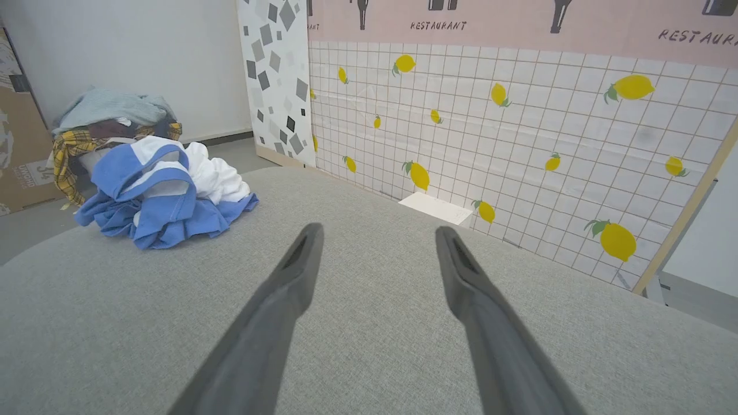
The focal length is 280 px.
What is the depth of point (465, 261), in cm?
8.7
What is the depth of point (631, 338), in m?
0.25
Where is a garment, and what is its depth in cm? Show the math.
Location: (145, 206)
Edges: (94, 169), (229, 224)
Apparent size = √((229 − 94)² + (224 − 169)²) = 146 px
Real size ≈ 18.5 cm
Distance from the camera = focal length × real size ÷ apparent size = 280 × 18.5 ÷ 146 = 35.5 cm
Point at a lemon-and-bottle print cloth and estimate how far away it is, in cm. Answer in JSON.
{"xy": [75, 143], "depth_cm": 102.1}
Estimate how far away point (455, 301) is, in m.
0.08
